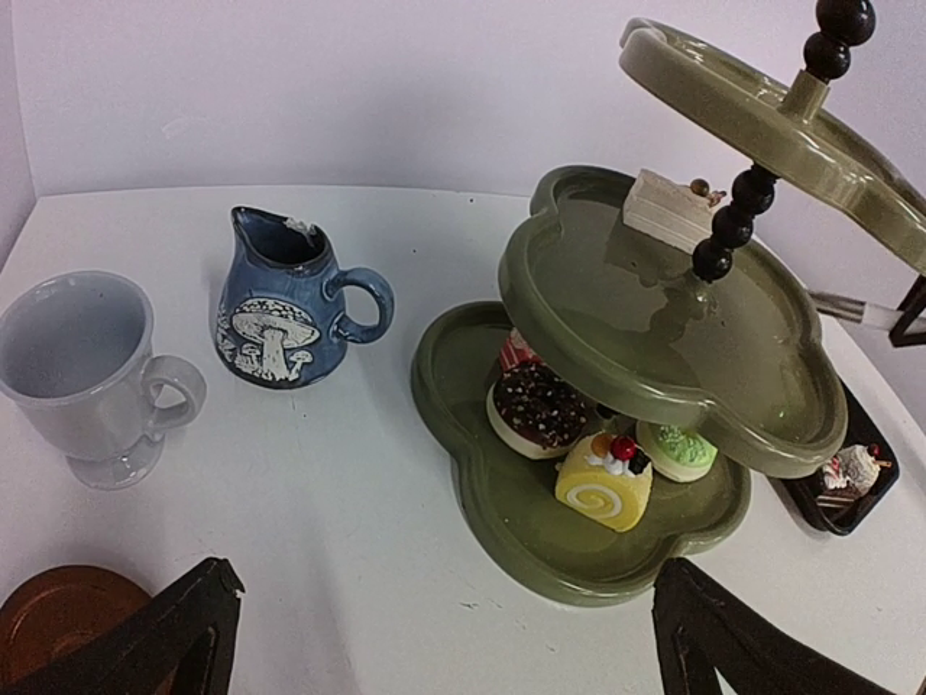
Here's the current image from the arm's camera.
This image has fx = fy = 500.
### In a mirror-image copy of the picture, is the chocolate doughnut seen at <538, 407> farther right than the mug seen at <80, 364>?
no

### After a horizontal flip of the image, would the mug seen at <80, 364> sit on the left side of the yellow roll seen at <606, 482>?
no

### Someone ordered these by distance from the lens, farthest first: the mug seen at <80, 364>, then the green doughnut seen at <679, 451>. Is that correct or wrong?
wrong

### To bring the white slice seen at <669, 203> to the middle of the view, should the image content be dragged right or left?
left

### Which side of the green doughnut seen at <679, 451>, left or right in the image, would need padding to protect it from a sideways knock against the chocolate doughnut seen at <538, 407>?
left

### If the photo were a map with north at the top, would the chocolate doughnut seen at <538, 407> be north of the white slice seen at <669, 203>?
no

